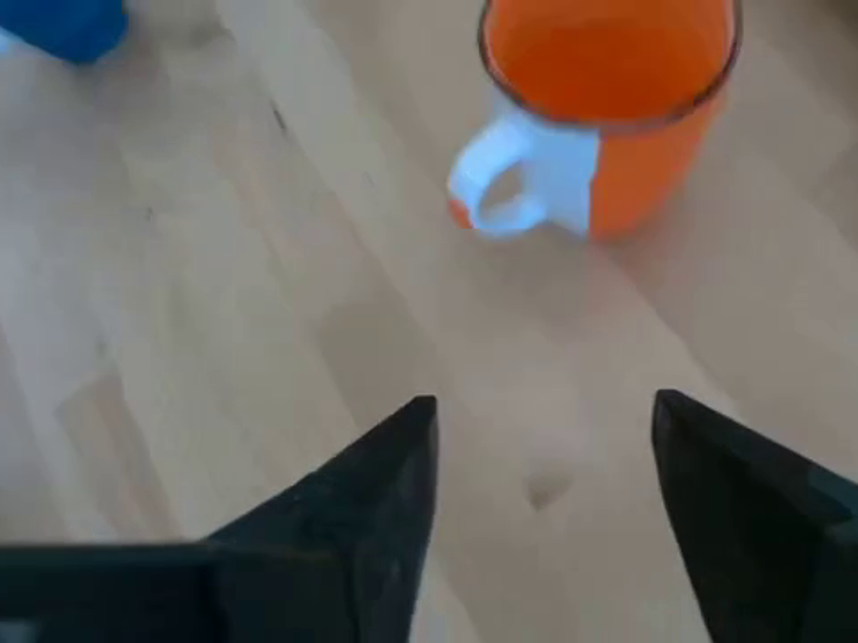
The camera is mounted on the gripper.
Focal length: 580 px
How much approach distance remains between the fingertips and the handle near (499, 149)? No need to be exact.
5 inches.
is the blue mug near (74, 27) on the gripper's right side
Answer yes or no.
No.
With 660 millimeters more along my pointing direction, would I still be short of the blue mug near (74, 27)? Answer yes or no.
No.
